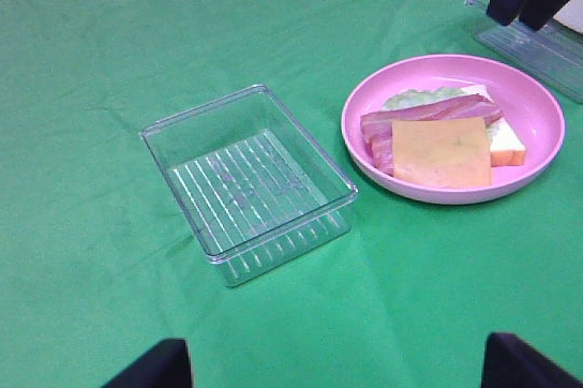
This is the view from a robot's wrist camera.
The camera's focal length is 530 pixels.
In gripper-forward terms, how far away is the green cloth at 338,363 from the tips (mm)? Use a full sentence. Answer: Projected onto the approach axis, the distance from the fingertips to the green cloth at 338,363 comes to 227 mm.
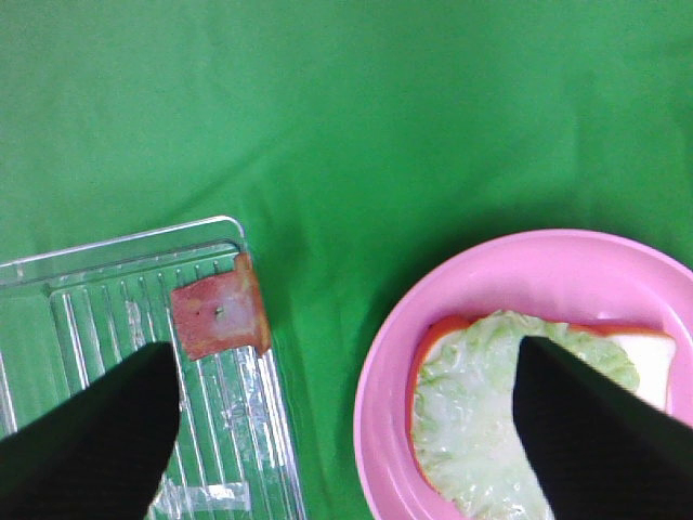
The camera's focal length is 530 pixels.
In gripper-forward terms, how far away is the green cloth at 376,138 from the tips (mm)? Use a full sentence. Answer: Projected onto the approach axis, the distance from the fingertips to the green cloth at 376,138 comes to 205 mm.
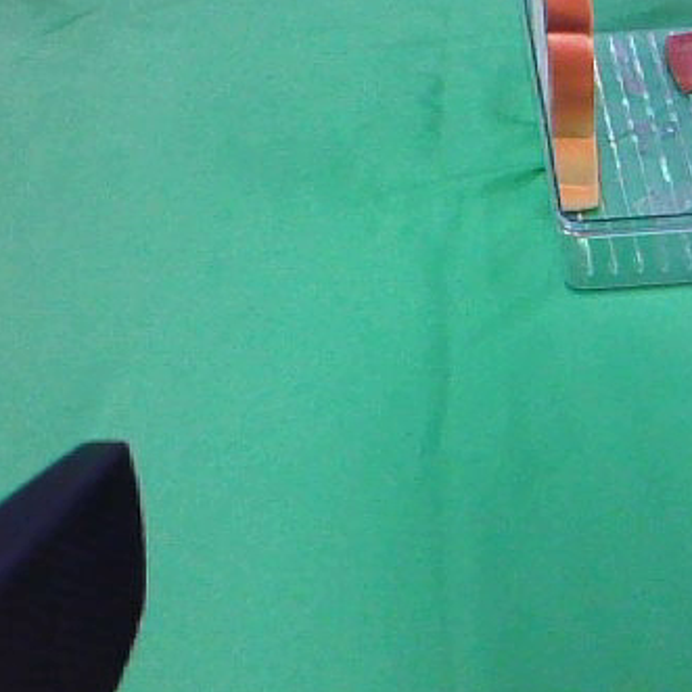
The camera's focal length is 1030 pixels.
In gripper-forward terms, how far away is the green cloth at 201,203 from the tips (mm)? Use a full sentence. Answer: Projected onto the approach axis, the distance from the fingertips to the green cloth at 201,203 comes to 358 mm.
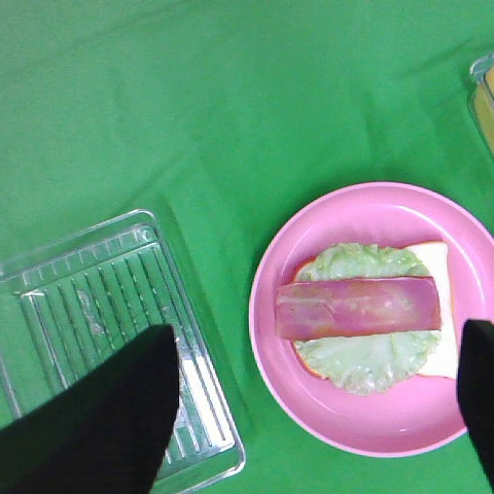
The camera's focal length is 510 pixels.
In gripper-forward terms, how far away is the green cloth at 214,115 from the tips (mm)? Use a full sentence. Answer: Projected onto the approach axis, the distance from the fingertips to the green cloth at 214,115 comes to 340 mm.
